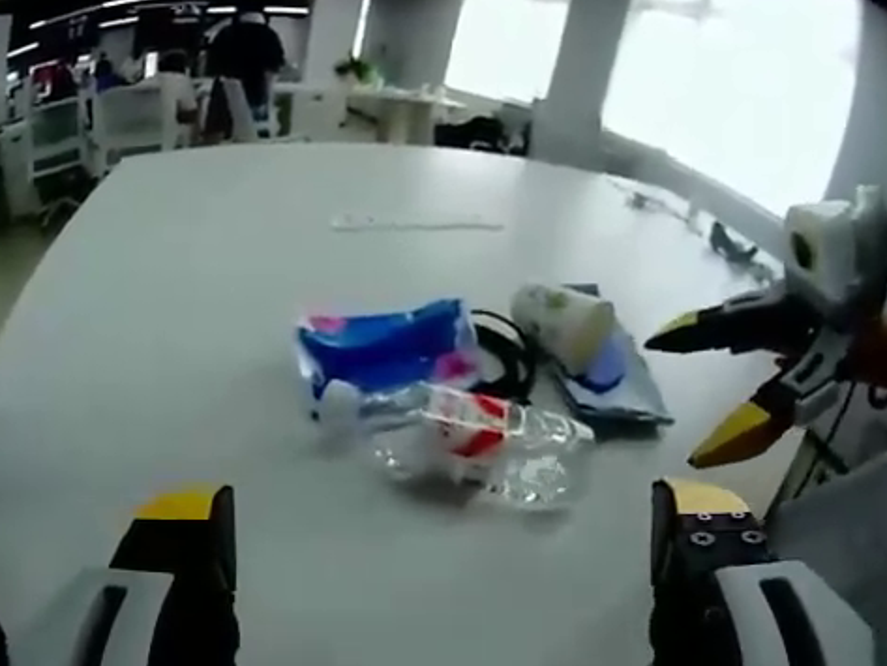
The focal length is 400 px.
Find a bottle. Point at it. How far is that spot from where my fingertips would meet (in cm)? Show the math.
Where the fingertips would meet: pixel (425, 474), depth ~ 12.4 cm
Bottle: pixel (507, 449), depth ~ 22.2 cm
Forward = object depth - fingertip depth = 22.2 - 12.4 = 9.8 cm
Right of the fingertips ~ 4.6 cm
Down from the fingertips ~ 2.5 cm
Distance = sqrt(forward**2 + right**2 + down**2) = sqrt(9.8**2 + 4.6**2 + 2.5**2) = 11.1 cm
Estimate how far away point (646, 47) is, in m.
2.04
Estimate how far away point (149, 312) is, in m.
0.32
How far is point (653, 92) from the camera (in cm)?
212.1
